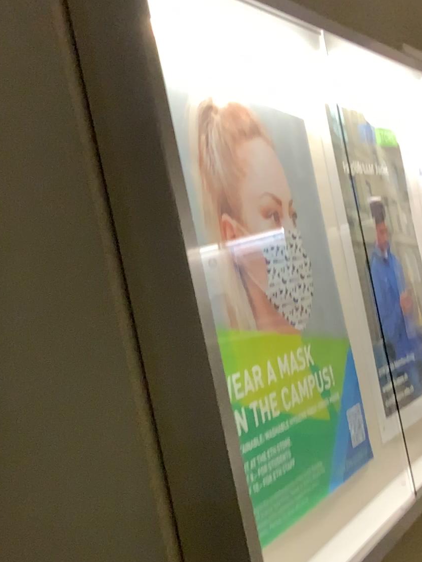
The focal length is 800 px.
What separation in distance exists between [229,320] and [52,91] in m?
0.71

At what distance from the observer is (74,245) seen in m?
1.39

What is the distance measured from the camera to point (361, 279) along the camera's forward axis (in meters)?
2.62

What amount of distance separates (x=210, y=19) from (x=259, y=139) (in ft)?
1.20

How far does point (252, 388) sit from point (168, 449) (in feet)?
1.16

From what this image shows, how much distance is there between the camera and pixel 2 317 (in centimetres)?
122

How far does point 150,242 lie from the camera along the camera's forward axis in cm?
156

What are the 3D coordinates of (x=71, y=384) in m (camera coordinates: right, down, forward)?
(-0.23, 0.17, 1.31)

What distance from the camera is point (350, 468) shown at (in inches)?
93.1

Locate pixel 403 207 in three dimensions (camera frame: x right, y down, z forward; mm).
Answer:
(733, -278, 3101)

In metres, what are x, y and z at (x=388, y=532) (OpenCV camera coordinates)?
(0.49, 0.69, 2.20)

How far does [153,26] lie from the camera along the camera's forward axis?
1793mm

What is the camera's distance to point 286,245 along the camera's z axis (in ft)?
7.18

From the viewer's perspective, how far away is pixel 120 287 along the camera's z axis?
5.22 feet

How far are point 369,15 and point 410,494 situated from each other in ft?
6.58

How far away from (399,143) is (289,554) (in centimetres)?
180

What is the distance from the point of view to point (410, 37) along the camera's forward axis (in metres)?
3.92
